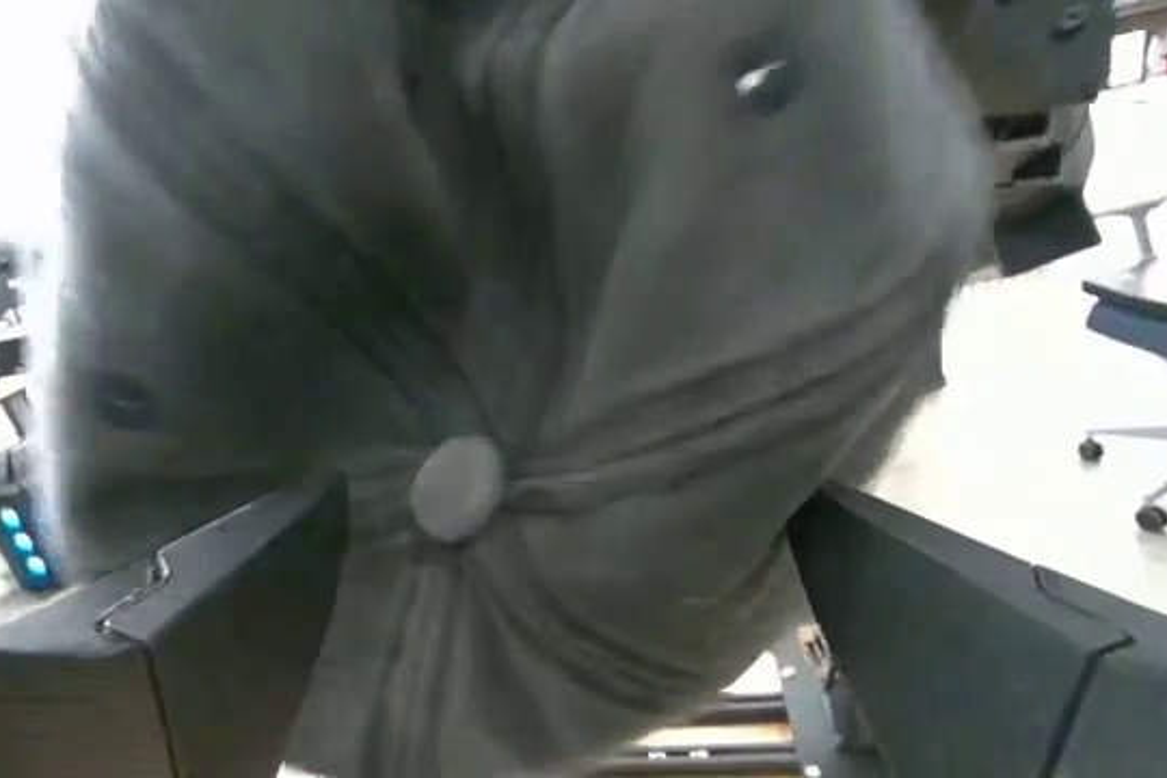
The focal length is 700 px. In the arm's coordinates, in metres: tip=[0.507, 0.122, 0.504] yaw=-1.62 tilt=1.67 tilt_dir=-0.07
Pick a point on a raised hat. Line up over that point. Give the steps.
Raised hat: pixel (511, 390)
Spot straight below the gripper: (578, 517)
Error right in the picture ≈ -0.006 m
Error up in the picture ≈ -0.001 m
Picture right, in the arm's axes = (cos(yaw), sin(yaw)) = (cos(-1.62), sin(-1.62)) = (-0.049, -0.999)
Picture up, in the arm's axes = (-sin(yaw), cos(yaw)) = (0.999, -0.049)
Move = error right × picture right + error up × picture up = -0.006 × (-0.049, -0.999) + (-0.001) × (0.999, -0.049) = (-0.001, 0.006) m
Target = tip + move = (0.507, 0.122) + (-0.001, 0.006) = (0.506, 0.128) m
Distance to move = √((-0.001)² + 0.006²) = 0.006 m
Lined up already (within 0.02 m)? 0.006 < 0.02, so yes
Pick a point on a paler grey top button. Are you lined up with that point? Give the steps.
Paler grey top button: pixel (450, 487)
Spot straight below the gripper: (578, 517)
Error right in the picture ≈ -0.018 m
Error up in the picture ≈ -0.004 m
Picture right, in the arm's axes = (cos(yaw), sin(yaw)) = (cos(-1.62), sin(-1.62)) = (-0.049, -0.999)
Picture up, in the arm's axes = (-sin(yaw), cos(yaw)) = (0.999, -0.049)
Move = error right × picture right + error up × picture up = -0.018 × (-0.049, -0.999) + (-0.004) × (0.999, -0.049) = (-0.003, 0.018) m
Target = tip + move = (0.507, 0.122) + (-0.003, 0.018) = (0.504, 0.140) m
Distance to move = √((-0.003)² + 0.018²) = 0.018 m
Lined up (within 0.02 m)? 0.018 < 0.02, so yes
